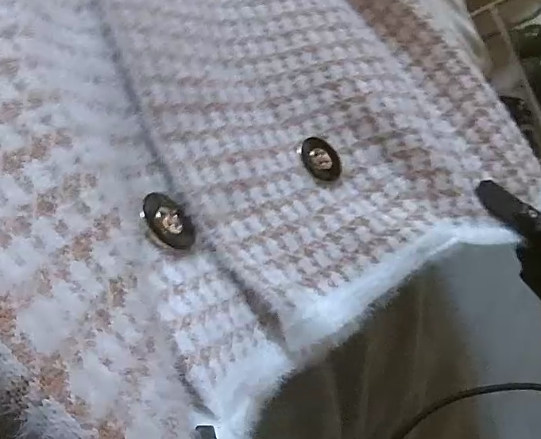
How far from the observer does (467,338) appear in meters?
0.523

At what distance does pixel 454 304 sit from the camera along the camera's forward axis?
516mm

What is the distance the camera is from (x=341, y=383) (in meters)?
0.354

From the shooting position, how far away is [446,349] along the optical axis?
47.6cm

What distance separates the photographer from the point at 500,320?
61.8 cm

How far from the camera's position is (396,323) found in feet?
1.375

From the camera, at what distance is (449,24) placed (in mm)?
656

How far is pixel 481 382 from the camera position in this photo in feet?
1.709

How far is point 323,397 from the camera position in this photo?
0.334m
